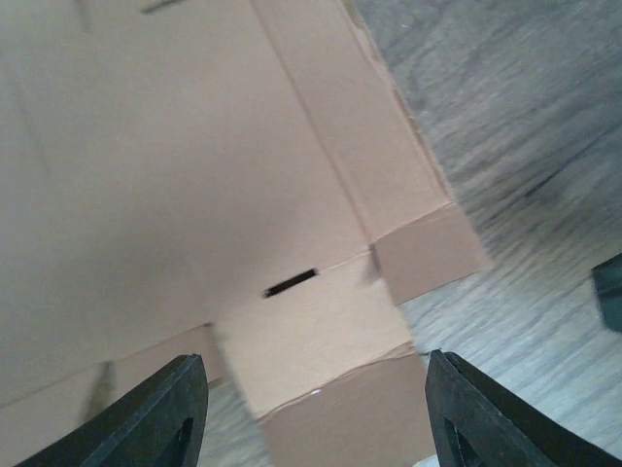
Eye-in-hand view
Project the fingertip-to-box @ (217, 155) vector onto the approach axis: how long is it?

About 138 mm

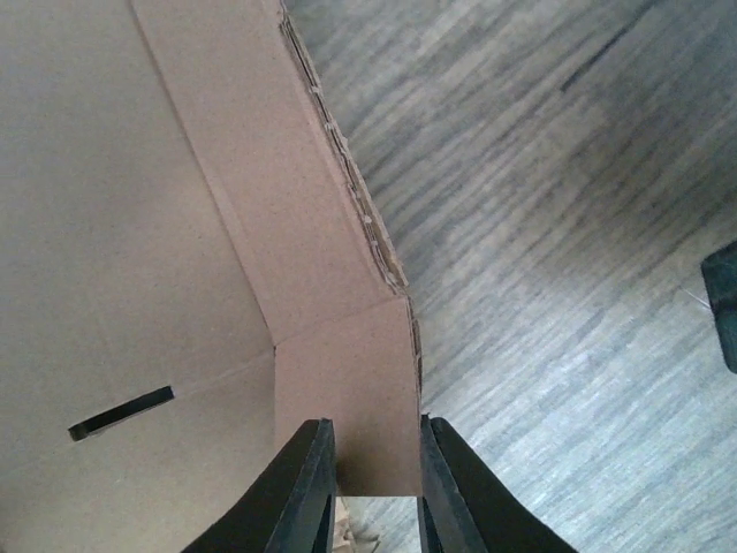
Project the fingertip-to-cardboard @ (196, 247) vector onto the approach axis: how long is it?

About 45 mm

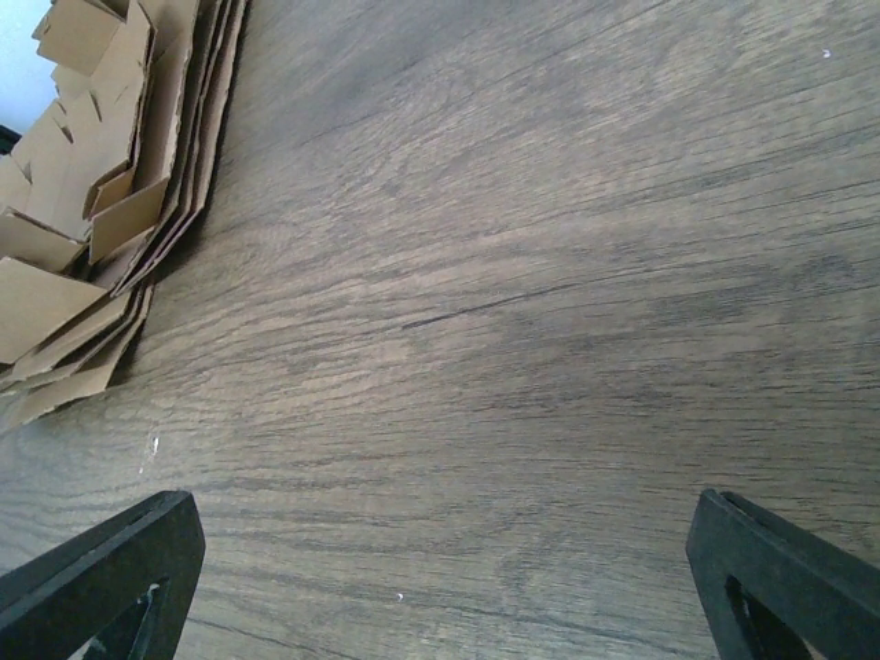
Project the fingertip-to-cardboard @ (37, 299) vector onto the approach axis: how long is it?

About 265 mm

